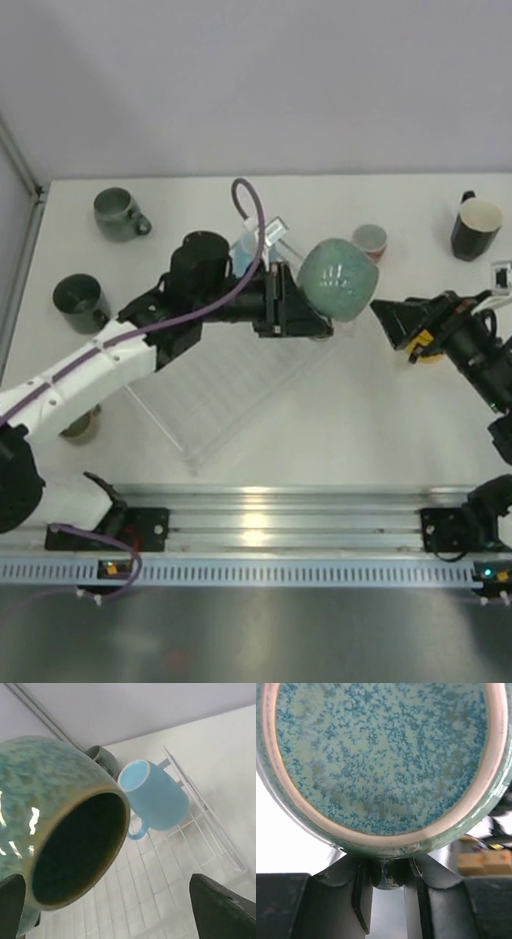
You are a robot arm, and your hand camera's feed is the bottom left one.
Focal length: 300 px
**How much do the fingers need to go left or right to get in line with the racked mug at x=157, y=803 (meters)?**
0.070 m to the right.

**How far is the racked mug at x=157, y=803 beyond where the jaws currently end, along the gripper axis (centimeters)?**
Roughly 24.2 cm.

